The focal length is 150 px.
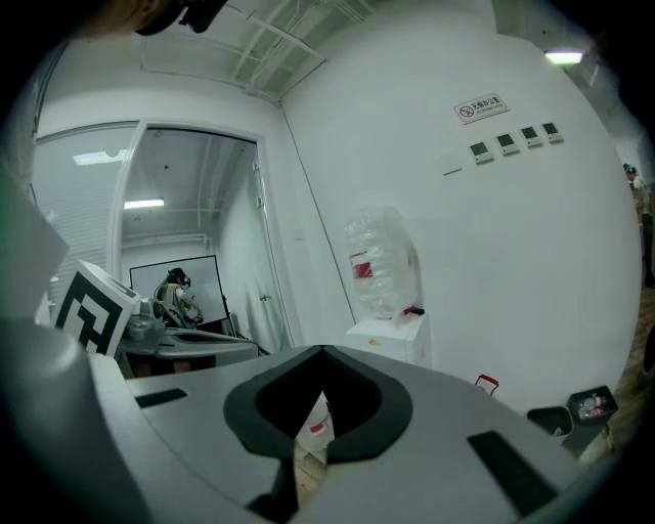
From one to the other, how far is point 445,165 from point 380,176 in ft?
1.072

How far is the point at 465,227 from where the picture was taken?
1.685ft

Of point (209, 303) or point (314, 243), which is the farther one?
point (209, 303)

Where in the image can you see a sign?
(481,105)

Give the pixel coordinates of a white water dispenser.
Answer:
[396,344]

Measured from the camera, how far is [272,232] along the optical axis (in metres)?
1.006

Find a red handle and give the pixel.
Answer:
[485,384]

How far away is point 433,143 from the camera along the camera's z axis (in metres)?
0.524

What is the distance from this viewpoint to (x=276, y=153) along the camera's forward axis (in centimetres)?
111.0

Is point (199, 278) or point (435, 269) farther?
point (199, 278)

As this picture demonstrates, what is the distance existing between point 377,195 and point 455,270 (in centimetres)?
53.0

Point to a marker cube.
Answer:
(88,308)

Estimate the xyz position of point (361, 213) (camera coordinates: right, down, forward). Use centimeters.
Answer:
(13.9, -20.5, 59.5)

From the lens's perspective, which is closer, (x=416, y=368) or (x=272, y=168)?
(x=416, y=368)

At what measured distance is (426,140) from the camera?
0.540 meters

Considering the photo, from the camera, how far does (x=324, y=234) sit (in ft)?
3.362

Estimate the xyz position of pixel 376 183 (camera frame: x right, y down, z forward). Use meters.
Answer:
(0.263, -0.432, 0.751)

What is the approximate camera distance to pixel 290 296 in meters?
1.012

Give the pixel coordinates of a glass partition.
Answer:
[183,194]

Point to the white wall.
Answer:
(532, 265)

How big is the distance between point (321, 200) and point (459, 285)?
36.79 inches

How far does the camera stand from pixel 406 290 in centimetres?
55.5

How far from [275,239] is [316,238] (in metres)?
0.283
